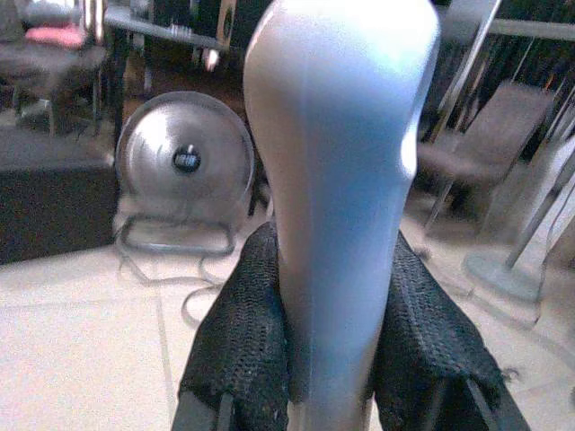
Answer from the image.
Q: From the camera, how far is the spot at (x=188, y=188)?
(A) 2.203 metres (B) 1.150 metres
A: B
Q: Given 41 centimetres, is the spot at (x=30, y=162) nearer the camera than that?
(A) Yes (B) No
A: B
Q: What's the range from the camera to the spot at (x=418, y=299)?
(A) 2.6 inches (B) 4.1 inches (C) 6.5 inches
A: A
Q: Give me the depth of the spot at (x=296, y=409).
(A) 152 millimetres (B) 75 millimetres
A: B
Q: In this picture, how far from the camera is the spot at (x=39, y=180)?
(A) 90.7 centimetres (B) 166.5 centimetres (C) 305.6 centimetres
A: A
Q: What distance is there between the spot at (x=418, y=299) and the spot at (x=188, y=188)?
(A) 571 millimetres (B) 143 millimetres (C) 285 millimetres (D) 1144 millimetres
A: D
